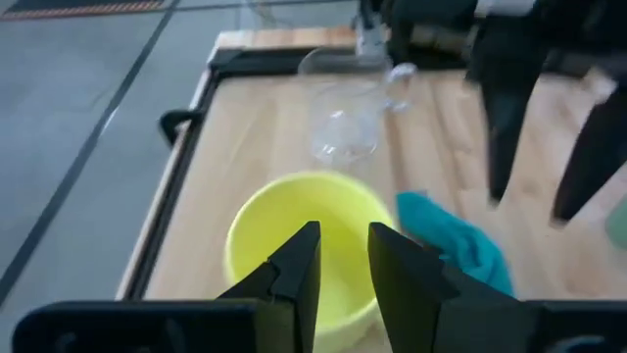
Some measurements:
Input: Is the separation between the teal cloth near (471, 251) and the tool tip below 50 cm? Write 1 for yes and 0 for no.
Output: 1
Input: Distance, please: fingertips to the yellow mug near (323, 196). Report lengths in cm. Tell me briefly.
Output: 7.9 cm from the fingertips.
